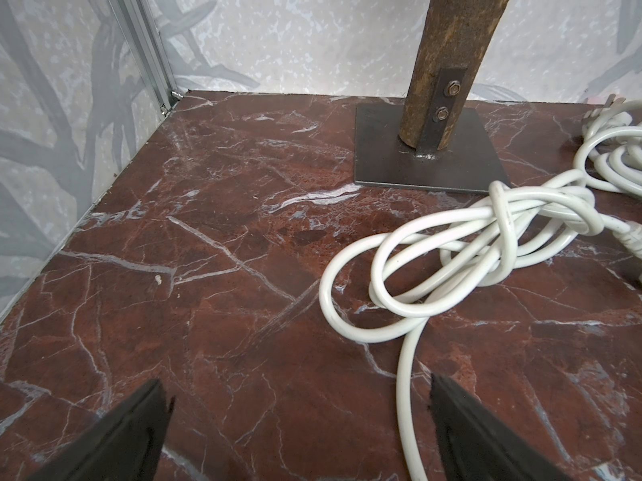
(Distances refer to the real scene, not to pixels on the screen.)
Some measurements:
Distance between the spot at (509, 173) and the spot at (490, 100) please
17.7 cm

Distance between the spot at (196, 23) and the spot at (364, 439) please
46.4 cm

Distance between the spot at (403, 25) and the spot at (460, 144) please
16.6 cm

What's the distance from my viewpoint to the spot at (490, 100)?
39.8 cm

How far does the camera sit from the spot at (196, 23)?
34.7 cm

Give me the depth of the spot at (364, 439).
14.6 cm

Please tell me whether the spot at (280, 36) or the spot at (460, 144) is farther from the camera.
the spot at (280, 36)

